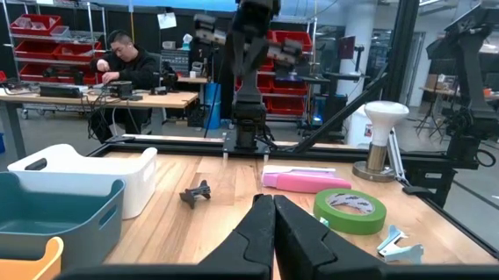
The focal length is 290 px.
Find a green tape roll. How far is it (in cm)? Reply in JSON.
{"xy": [364, 223], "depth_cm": 44.2}
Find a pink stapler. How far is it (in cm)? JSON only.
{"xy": [295, 179], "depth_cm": 57.4}
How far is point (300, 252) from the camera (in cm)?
6.7
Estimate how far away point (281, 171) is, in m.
0.596
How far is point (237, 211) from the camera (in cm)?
49.0
